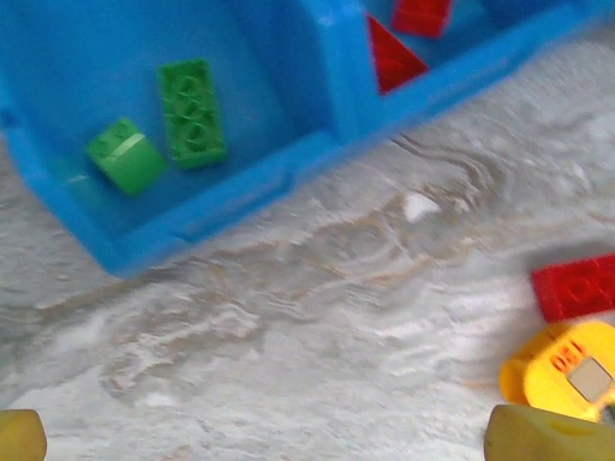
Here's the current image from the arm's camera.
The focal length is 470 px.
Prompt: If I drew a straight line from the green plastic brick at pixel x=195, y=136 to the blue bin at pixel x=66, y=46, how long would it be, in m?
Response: My estimate is 0.124 m.

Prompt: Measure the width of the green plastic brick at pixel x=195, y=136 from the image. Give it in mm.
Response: 33 mm wide.

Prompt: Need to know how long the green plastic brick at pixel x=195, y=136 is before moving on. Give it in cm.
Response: It's 6.8 cm long.

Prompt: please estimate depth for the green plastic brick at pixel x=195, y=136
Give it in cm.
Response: Depth: 29.2 cm.

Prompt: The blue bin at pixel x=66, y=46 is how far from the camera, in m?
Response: Roughly 0.326 m from the viewpoint.

